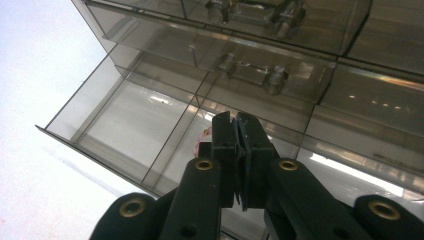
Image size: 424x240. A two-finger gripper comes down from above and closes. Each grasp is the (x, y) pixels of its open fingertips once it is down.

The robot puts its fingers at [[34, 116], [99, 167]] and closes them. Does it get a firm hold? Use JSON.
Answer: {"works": true}

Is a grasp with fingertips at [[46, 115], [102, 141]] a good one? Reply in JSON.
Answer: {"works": false, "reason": "slips"}

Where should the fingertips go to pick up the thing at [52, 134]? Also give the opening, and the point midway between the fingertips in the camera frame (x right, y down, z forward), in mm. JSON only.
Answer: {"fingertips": [[51, 156], [77, 126]], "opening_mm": 26, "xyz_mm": [-106, 15, 155]}

